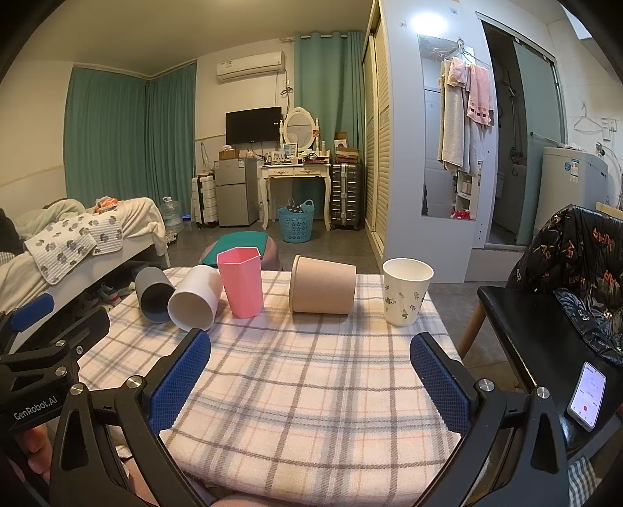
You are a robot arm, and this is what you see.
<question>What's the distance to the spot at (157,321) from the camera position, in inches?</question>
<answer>12.7 in</answer>
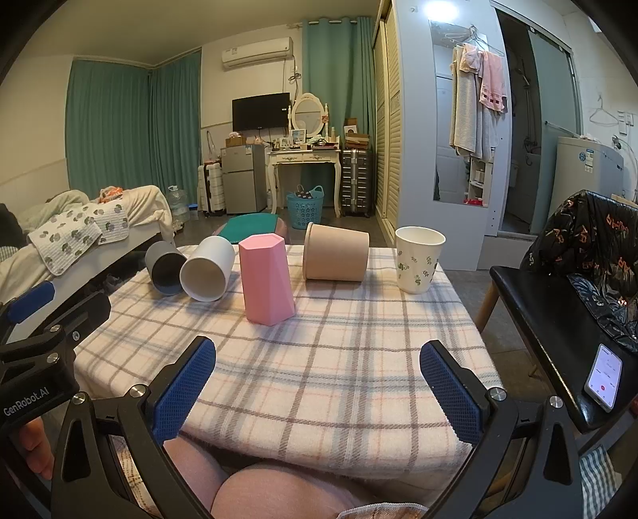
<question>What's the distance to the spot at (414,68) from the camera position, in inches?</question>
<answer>36.8 in</answer>
